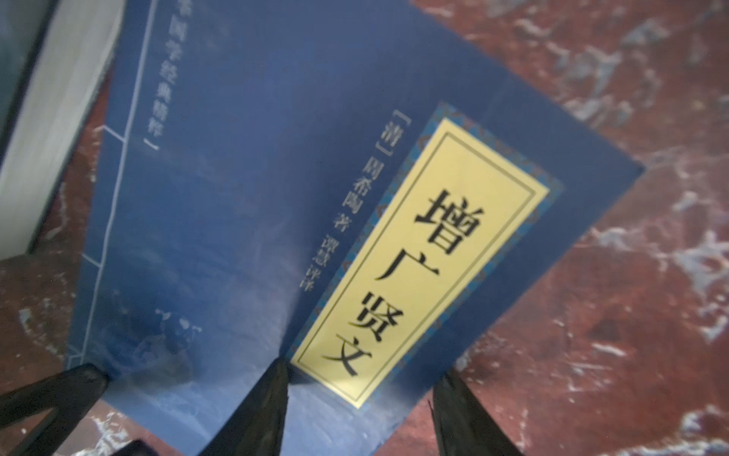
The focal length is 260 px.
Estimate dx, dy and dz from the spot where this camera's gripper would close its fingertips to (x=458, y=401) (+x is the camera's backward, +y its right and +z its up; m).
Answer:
(0.023, 0.028, 0.004)

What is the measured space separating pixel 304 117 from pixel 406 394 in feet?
0.30

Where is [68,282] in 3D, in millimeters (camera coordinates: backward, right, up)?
(-115, -130, -25)

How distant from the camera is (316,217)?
0.08 m

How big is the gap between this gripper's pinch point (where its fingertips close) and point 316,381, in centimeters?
1.7

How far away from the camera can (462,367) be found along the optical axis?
9.5 centimetres

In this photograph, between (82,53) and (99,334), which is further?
(99,334)

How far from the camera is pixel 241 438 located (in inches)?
2.42

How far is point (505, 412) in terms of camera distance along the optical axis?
0.10 m

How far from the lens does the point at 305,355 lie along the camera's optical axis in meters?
0.09

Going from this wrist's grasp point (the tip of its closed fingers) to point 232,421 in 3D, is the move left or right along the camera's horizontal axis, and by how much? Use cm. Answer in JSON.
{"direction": "left", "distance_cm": 3.3}

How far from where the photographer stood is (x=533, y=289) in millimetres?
83

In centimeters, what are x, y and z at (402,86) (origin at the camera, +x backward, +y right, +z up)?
(-6.4, 1.1, 3.2)

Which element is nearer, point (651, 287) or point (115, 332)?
point (651, 287)

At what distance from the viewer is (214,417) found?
0.375 feet

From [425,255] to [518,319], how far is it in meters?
0.04

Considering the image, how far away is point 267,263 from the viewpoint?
0.279 feet

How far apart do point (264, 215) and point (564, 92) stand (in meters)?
0.09

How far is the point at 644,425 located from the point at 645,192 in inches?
3.15

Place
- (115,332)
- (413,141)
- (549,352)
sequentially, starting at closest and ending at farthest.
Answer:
(413,141) → (549,352) → (115,332)

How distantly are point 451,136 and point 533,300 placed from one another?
0.192 ft

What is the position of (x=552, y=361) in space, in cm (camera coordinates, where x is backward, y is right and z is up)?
(-8.9, 6.8, -4.4)

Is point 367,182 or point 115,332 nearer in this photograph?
point 367,182

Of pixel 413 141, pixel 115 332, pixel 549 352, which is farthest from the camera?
pixel 115 332

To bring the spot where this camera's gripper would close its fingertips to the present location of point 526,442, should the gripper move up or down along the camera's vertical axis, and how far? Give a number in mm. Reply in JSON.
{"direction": "down", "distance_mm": 29}

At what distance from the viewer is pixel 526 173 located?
6.4 cm

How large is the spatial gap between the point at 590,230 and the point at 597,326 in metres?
0.03
